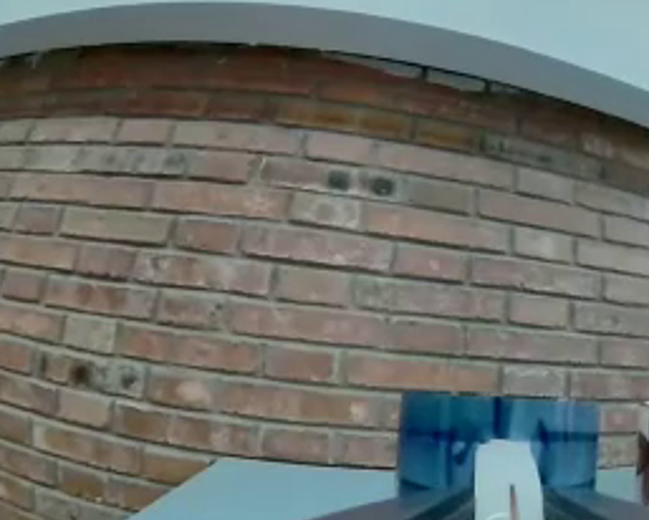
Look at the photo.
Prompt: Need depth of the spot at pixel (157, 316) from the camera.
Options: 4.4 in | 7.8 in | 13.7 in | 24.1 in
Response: 24.1 in

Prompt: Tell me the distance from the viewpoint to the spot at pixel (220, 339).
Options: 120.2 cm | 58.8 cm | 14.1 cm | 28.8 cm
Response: 58.8 cm

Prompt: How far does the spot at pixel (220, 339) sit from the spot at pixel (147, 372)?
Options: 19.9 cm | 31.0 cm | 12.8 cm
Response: 12.8 cm

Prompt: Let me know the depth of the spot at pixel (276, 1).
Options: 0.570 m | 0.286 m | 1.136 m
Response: 0.570 m

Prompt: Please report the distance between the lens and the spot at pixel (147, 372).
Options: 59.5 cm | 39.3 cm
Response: 59.5 cm

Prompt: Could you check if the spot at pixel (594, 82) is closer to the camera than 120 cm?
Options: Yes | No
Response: Yes

